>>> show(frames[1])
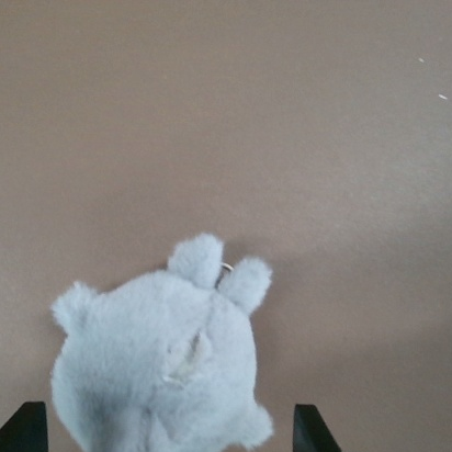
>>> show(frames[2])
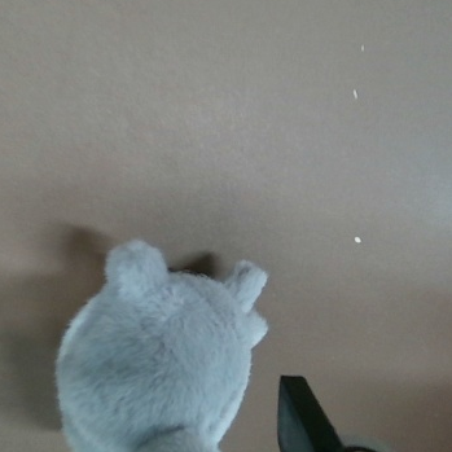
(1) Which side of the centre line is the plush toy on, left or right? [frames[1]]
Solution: left
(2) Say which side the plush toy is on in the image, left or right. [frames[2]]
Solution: left
